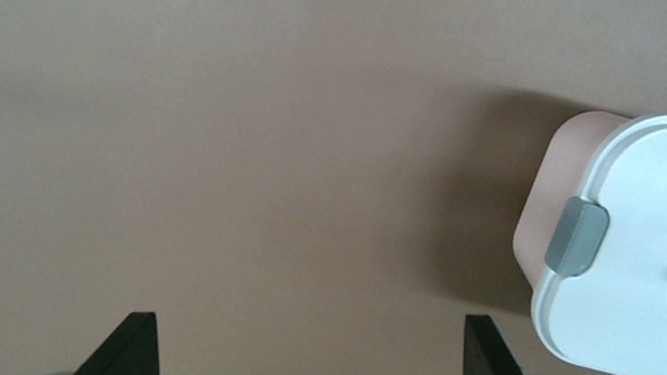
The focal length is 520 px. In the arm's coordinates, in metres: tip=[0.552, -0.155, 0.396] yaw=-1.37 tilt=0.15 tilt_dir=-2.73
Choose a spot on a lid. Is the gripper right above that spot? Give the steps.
Lid: pixel (654, 288)
Spot straight below the gripper: (321, 119)
Offset right in the image ≈ 0.281 m
Offset up in the image ≈ -0.128 m
Image right, in the arm's axes = (cos(yaw), sin(yaw)) = (cos(-1.37), sin(-1.37)) = (0.199, -0.980)
Image up, in the arm's axes = (-sin(yaw), cos(yaw)) = (0.980, 0.199)
Move = offset right × image right + offset up × image up = 0.281 × (0.199, -0.980) + (-0.128) × (0.980, 0.199) = (-0.070, -0.301) m
Goal = tip + move = (0.552, -0.155) + (-0.070, -0.301) = (0.482, -0.456) m
Length of the move = √((-0.070)² + (-0.301)²) = 0.309 m
Lined up (within 0.02 m)? 0.309 ≥ 0.02, so no
